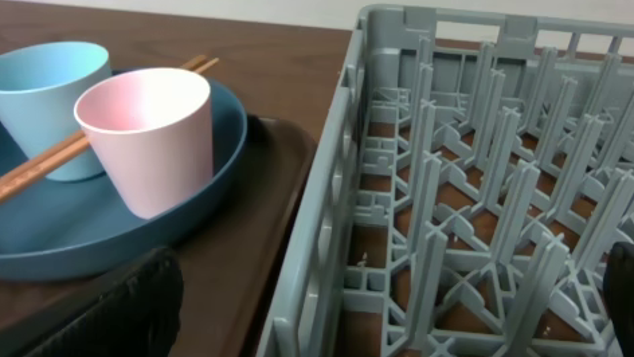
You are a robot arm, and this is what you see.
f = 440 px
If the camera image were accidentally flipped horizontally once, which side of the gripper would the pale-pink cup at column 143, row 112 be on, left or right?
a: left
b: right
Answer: b
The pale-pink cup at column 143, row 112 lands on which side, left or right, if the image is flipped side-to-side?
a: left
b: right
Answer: b
